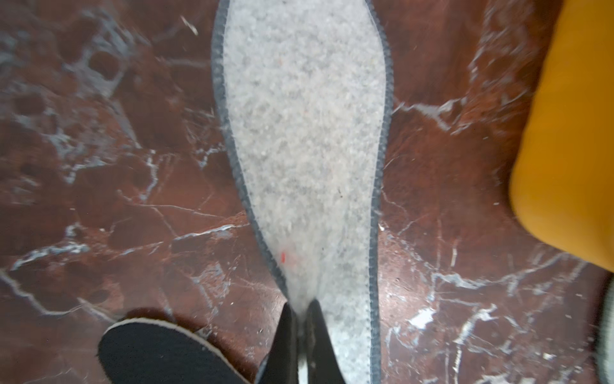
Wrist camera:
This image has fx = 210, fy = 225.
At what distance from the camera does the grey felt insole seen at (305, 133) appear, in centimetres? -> About 10 cm.
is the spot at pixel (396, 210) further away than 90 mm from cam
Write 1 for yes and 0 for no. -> 1
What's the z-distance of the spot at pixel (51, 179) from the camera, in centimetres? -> About 14 cm.
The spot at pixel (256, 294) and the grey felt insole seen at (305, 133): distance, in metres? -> About 0.12 m.
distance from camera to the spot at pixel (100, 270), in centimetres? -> About 15 cm.
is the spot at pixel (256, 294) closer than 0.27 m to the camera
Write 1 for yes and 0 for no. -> 1
